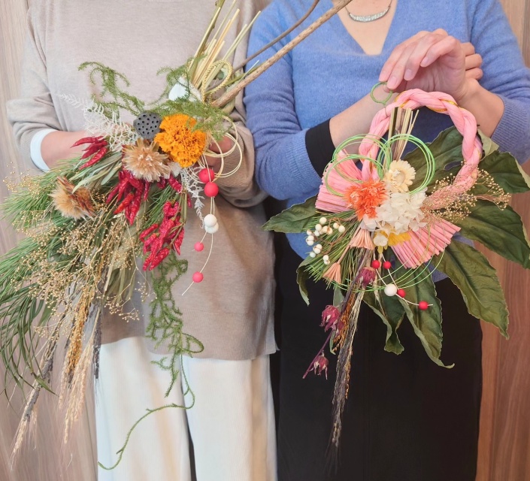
(1) Measure the straight-line distance from the sweater sleeve at (277, 121) to the white shirt cuff at (37, 148). Measure in metres.
Solution: Around 0.44 m, point to point.
(2) What's the camera's distance to the dried straw tassel at (346, 352) (metres)?
Solution: Estimated at 1.23 m.
(3) Sanity check: how long is the dried straw tassel at (346, 352) really (metres)?
Solution: Approximately 0.33 m.
